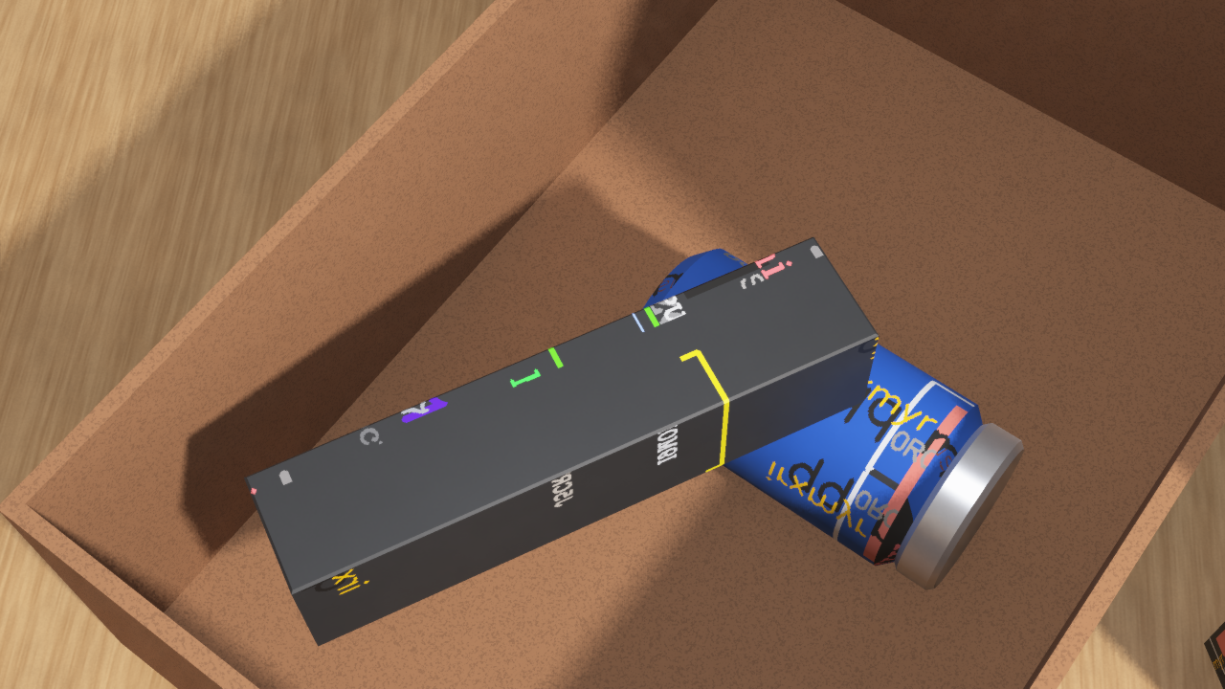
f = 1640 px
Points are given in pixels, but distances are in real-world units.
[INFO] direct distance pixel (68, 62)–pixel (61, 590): 9.1 inches
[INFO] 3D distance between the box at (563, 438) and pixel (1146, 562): 8.8 inches
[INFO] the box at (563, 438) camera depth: 18.5 inches
